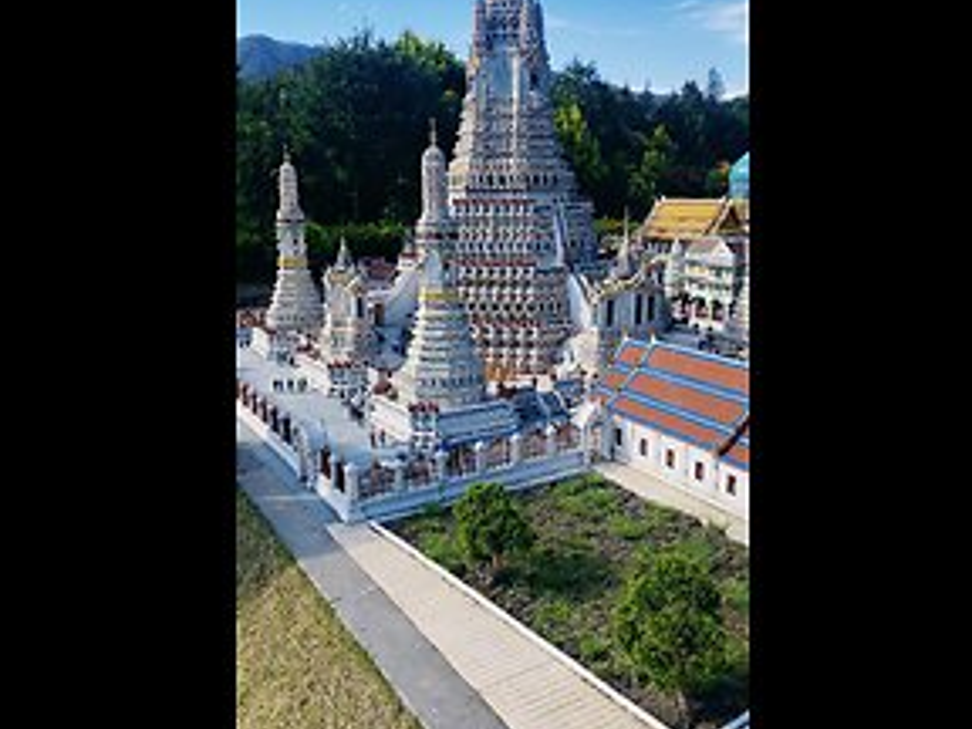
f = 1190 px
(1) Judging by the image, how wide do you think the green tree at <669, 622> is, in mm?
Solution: 402 mm
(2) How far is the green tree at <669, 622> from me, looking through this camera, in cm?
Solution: 435.7 cm
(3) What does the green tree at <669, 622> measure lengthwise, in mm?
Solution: 590 mm
